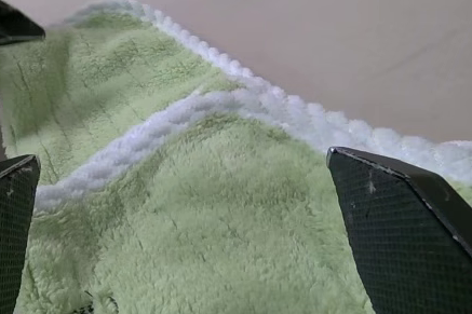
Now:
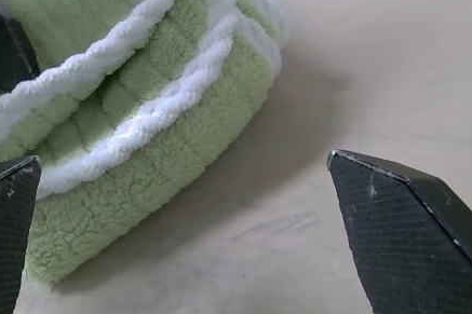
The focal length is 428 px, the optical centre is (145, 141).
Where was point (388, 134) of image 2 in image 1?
hidden
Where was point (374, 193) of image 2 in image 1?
on the gripper
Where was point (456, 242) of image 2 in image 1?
on the gripper
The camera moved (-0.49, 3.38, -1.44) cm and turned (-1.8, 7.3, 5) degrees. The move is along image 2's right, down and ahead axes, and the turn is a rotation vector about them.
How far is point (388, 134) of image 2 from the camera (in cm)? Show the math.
Same point in image 1: hidden, so can't triangulate
Depth ≈ 13.0 cm
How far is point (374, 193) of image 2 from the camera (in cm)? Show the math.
Same point in image 1: it moves with the camera, so can't triangulate
Depth ≈ 8.2 cm
